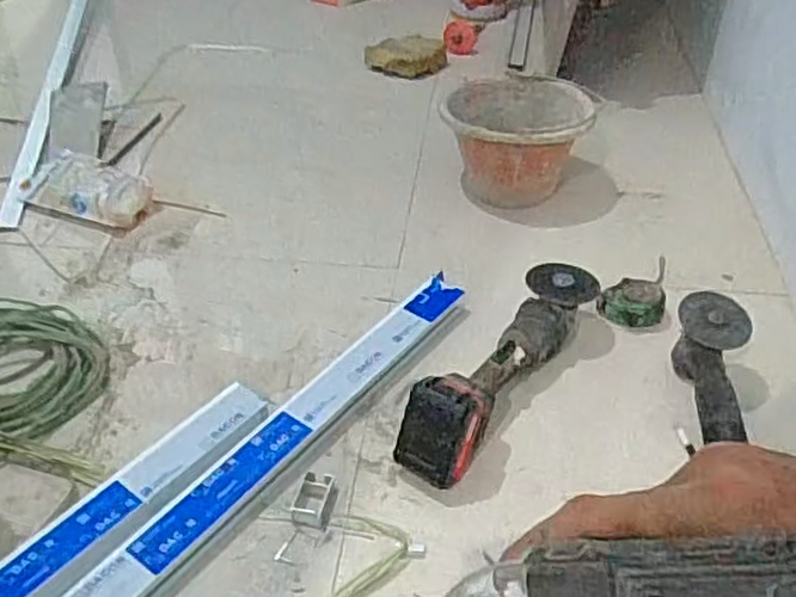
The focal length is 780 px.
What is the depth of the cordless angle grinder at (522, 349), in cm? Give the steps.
Opposite edges: (569, 263), (408, 471)
Actual span ≈ 34.0 cm
Span in the image = sqrt((569 - 408)^2 + (471 - 263)^2) = 263 px
Distance from the camera = focal length * actual span / span in the image = 780 * 34.0 / 263 = 100.8 cm
